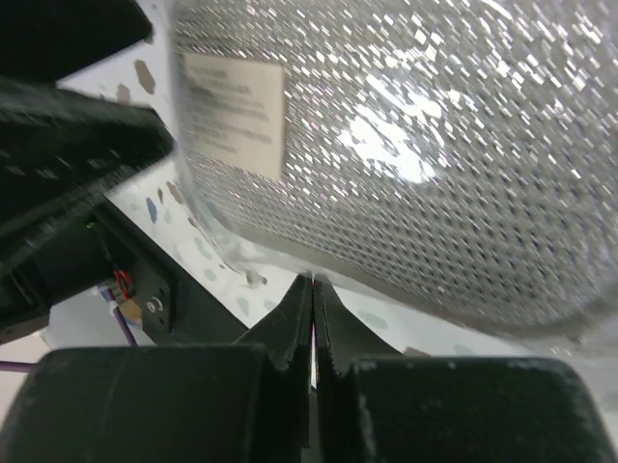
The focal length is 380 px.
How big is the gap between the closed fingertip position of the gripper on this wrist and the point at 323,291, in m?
0.029

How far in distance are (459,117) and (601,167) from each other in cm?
4.5

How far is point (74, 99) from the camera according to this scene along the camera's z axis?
7.6 cm

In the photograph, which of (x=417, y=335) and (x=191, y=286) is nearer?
(x=417, y=335)

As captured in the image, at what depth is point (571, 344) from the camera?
135 mm

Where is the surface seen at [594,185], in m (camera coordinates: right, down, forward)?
(0.086, -0.016, 0.117)

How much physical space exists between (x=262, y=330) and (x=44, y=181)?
0.187ft

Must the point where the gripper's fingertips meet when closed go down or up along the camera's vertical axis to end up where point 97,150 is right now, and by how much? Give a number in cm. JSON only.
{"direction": "up", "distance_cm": 3.7}

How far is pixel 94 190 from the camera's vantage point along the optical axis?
0.286 feet

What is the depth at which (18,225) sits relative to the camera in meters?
0.084

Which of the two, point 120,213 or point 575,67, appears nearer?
point 575,67

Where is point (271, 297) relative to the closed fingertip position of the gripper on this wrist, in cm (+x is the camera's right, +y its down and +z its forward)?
(-2.6, 1.9, 8.7)

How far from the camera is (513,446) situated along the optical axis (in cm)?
2.9

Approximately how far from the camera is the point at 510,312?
0.150m

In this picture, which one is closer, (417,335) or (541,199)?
(541,199)

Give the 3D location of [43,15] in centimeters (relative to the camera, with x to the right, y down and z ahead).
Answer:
(-7.9, -6.5, 10.9)

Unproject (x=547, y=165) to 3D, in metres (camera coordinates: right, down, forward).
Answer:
(0.074, -0.023, 0.121)

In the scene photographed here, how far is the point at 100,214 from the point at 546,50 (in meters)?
0.337

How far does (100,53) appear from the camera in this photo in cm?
12.2

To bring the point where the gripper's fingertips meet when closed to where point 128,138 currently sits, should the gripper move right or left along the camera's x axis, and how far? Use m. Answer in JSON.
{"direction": "left", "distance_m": 0.040}

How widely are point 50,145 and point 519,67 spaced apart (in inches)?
4.93

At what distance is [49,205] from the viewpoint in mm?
84

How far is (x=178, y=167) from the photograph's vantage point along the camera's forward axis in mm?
243

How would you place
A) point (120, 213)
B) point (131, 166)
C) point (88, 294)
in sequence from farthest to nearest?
point (88, 294) > point (120, 213) > point (131, 166)

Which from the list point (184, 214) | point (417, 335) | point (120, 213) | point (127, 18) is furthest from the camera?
point (120, 213)

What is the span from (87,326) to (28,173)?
515mm

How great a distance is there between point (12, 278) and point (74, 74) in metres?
0.213
